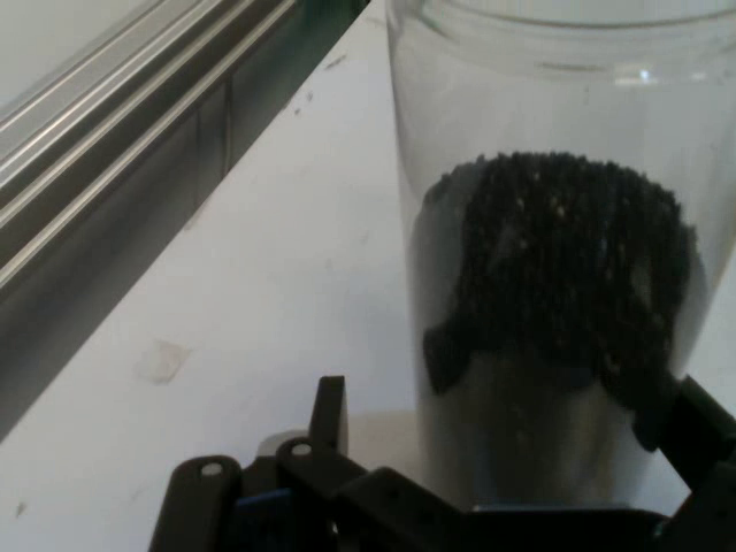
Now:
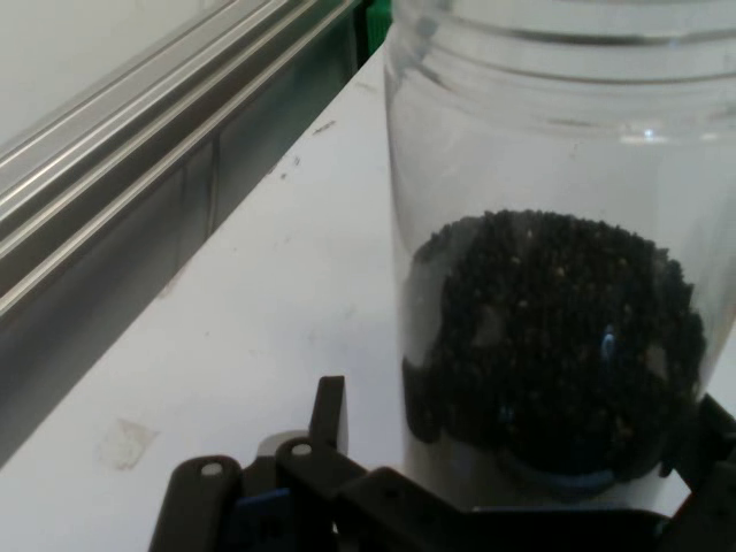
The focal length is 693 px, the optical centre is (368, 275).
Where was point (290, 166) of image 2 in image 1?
[303, 101]
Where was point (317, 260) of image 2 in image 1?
[333, 191]
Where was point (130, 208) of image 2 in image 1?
[149, 149]
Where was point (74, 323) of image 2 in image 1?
[100, 263]
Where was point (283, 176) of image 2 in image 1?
[297, 111]
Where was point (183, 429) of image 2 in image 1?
[214, 347]
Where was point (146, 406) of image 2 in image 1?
[179, 327]
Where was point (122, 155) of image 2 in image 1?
[139, 96]
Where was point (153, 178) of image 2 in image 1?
[170, 119]
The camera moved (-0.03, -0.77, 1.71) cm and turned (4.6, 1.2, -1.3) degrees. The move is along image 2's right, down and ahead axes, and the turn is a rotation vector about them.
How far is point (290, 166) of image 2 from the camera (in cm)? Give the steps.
In image 1: (303, 101)
Lens distortion: small
Corrected for the turn = (303, 101) rotated by (-4.6, -1.2, 1.3) degrees = (293, 157)
Disparity in y = 157 - 166 = -9 px, too small to triangulate
Depth ~ 40.0 cm
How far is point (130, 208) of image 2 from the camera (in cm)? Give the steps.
In image 1: (149, 149)
Lens distortion: small
Corrected for the turn = (149, 149) rotated by (-4.6, -1.2, 1.3) degrees = (138, 200)
Disparity in x = 138 - 130 = 8 px, too small to triangulate
Depth ~ 49.1 cm
